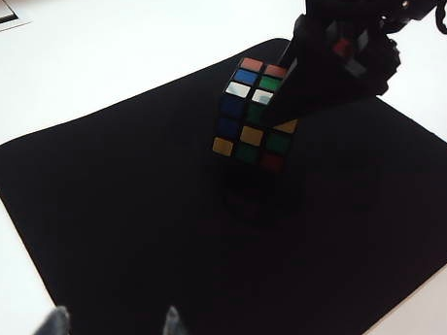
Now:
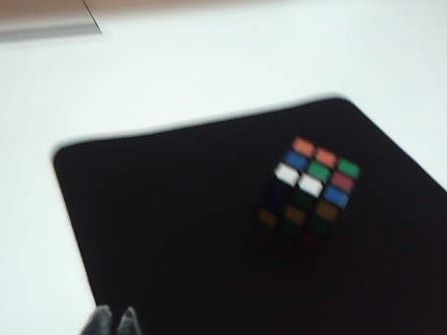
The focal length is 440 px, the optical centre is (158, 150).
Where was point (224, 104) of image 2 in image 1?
[163, 69]
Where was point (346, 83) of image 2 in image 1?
[283, 22]
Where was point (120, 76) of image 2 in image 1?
[49, 62]
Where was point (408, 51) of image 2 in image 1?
out of view
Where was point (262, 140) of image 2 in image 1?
[207, 97]
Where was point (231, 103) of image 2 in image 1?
[170, 66]
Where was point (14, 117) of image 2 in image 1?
out of view
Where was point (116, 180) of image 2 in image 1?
[60, 172]
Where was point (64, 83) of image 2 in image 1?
out of view
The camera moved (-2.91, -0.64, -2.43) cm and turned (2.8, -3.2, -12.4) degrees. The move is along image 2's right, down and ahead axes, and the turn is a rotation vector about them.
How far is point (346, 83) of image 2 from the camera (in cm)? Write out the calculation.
Match in image 1: (283, 22)
Lens distortion: small
Without the rotation = (283, 22) rotated by (-2.8, 3.2, 12.4) degrees = (331, 75)
Shift in x = 331 - 346 = -15 px
Pixels from centre = 331 - 158 = 173 px
Depth = (focal length * move right - pixels from centre * move ahead) / shift = (440 * (-2.91) - 173 * (-2.43)) / (-15) = (-1280.4 - (-420.39)) / (-15) = -860.01 / (-15) = 57.3 cm
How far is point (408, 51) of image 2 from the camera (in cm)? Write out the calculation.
Match in image 1: out of view, so can't triangulate
Estimated depth: about 65.6 cm
